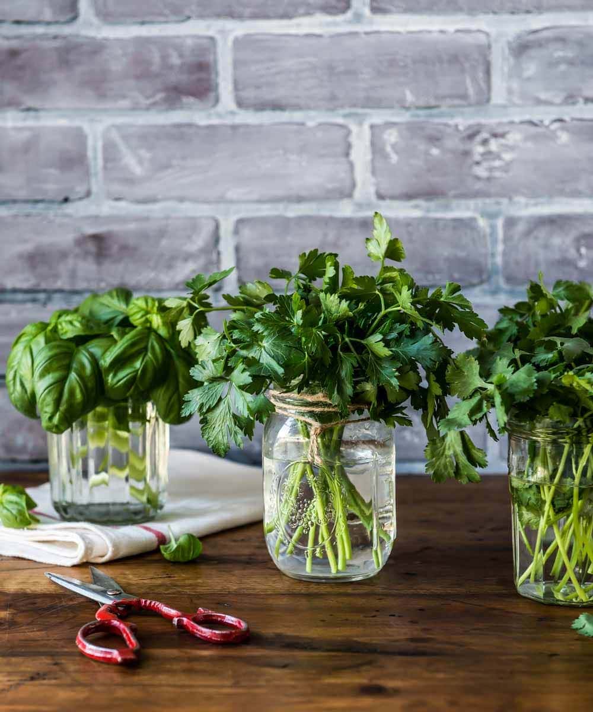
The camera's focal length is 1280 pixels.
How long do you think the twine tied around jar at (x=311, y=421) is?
roughly 2.5 inches
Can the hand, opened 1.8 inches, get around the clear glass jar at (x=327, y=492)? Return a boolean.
false
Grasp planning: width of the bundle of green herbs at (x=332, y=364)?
roughly 6.4 inches
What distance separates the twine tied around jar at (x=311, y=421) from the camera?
roughly 31.1 inches
